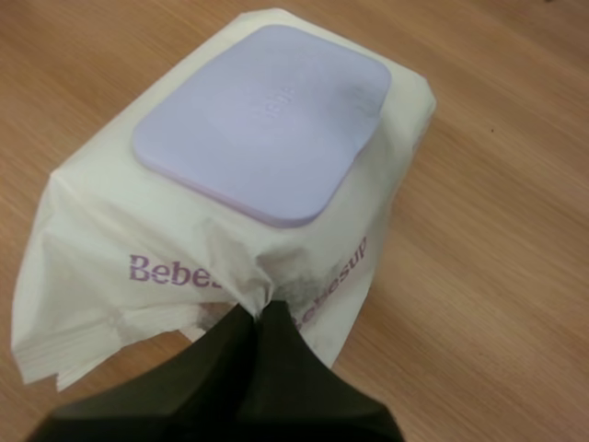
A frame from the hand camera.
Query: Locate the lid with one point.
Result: [263, 121]
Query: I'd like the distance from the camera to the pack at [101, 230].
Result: That's 112 millimeters.
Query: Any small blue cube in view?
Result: no
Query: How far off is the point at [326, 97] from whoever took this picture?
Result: That's 146 millimeters.
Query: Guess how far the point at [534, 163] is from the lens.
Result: Looks like 287 millimeters.
